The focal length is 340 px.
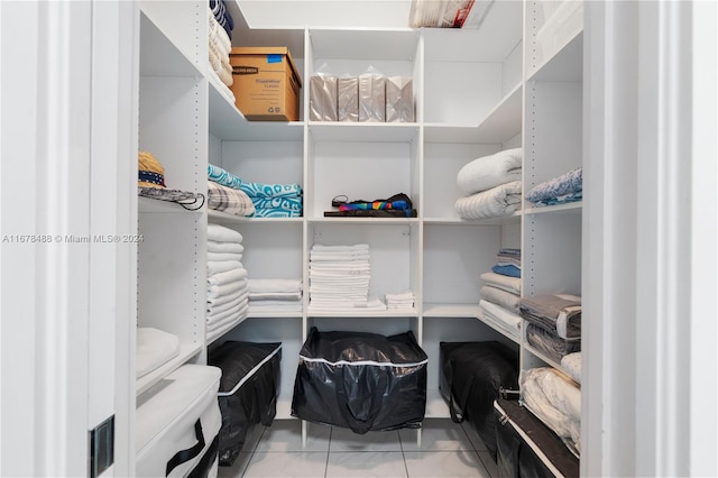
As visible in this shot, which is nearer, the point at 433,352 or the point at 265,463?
the point at 265,463

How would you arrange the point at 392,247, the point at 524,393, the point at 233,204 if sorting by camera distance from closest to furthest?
the point at 524,393 → the point at 233,204 → the point at 392,247

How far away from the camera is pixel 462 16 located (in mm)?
1701

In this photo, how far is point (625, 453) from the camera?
0.42 meters

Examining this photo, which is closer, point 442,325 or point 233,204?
point 233,204

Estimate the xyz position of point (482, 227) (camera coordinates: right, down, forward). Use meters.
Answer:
(0.79, -0.08, 2.15)

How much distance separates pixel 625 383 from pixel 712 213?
8.5 inches

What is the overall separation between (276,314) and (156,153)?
97 cm

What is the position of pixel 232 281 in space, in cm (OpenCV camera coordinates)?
(-56, 19, 150)

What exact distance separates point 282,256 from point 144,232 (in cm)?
96

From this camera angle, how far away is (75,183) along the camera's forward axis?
0.41 metres

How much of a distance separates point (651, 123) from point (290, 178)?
1911mm

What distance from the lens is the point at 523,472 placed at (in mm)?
1056

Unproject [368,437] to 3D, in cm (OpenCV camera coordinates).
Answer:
(5, 109, 184)

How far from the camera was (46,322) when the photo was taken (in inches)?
15.3

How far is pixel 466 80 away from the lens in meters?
2.11

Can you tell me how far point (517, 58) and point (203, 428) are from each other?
229 centimetres

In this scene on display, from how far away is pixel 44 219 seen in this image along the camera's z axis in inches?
15.2

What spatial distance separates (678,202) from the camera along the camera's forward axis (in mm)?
362

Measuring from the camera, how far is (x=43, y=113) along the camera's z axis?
383 millimetres

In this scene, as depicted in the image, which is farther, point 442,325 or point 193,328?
point 442,325

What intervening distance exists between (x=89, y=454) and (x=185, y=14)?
56.3 inches

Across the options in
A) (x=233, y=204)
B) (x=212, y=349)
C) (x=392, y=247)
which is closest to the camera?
(x=233, y=204)
